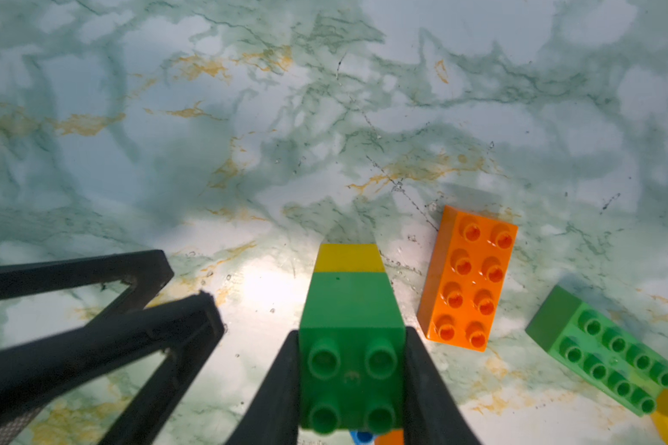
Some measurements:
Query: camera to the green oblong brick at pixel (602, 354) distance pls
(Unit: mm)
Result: The depth is 151 millimetres.
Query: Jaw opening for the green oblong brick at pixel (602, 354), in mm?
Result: 30 millimetres
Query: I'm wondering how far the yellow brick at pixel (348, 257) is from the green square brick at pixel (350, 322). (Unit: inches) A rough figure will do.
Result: roughly 2 inches
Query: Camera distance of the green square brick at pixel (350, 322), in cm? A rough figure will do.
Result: Roughly 9 centimetres.
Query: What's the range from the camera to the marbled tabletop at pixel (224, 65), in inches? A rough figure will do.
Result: It's 6 inches away.
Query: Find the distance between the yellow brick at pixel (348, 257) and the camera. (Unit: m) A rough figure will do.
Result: That's 0.14 metres.
